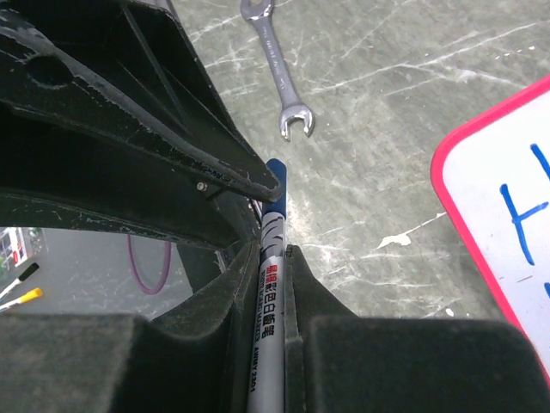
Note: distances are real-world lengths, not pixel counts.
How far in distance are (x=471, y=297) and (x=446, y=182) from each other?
0.616 feet

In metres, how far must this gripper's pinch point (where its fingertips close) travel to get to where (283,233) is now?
0.008

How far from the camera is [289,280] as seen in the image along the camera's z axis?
0.10 m

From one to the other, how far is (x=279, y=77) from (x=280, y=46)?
0.05 m

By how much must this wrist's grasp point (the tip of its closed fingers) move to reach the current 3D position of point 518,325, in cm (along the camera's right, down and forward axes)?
(15.2, 5.6, 7.6)

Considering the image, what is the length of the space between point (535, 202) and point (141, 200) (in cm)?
20.4

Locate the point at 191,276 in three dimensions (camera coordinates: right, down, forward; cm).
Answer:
(-10.5, 8.8, 47.3)

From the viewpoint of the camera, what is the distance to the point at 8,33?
8.0cm

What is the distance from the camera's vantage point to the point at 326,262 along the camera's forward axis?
1.326ft

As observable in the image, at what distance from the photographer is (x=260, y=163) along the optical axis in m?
0.14

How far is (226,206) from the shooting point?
0.47 meters

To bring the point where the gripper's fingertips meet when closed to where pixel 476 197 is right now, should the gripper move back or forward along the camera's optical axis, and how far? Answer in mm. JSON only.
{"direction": "forward", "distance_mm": 55}

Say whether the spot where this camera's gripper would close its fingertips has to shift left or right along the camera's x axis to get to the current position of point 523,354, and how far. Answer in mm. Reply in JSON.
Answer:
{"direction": "right", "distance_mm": 22}

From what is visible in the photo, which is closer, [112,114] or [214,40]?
[112,114]

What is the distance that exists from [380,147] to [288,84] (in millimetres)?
140

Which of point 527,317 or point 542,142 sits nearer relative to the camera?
point 542,142

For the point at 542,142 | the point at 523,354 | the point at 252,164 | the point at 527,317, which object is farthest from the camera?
the point at 527,317

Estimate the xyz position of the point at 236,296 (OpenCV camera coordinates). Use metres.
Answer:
(-0.009, 0.022, 0.091)

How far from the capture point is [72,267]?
574 millimetres

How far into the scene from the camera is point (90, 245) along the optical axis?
1.848ft

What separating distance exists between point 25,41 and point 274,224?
99mm

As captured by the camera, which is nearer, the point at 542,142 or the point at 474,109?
the point at 542,142

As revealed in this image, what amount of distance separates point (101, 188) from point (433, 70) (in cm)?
36.5

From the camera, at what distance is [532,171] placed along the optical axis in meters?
0.20

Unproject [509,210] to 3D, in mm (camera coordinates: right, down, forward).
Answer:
(132, 2, 204)

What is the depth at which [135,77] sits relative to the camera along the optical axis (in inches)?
4.89

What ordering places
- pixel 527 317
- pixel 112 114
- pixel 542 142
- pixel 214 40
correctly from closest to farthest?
pixel 112 114
pixel 542 142
pixel 527 317
pixel 214 40
